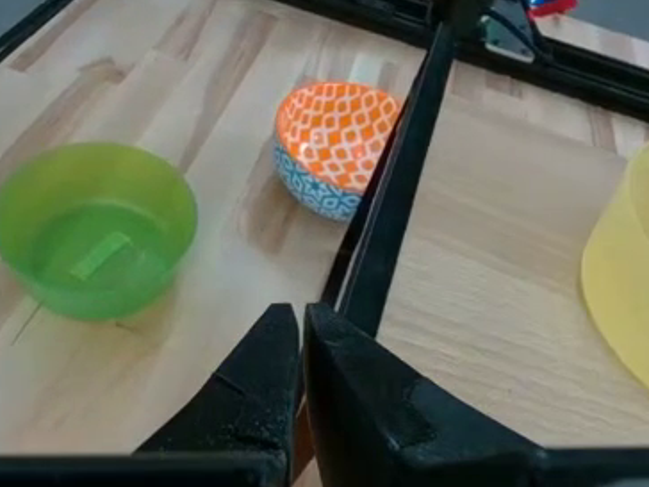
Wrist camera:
extra depth of the surface at (305, 57) over the surface at (423, 211): 32.4 cm
the surface at (369, 123) to the surface at (225, 241) straight line: 15.4 cm
closest between the surface at (369, 123) and the surface at (125, 289): The surface at (125, 289)
the surface at (225, 241) compared to the surface at (546, 22), nearer: The surface at (225, 241)
the surface at (52, 97) → the surface at (305, 57) length: 24.3 cm
the surface at (52, 97) depth value: 44.6 cm
measured distance the surface at (546, 22) to the surface at (423, 211): 60.5 cm
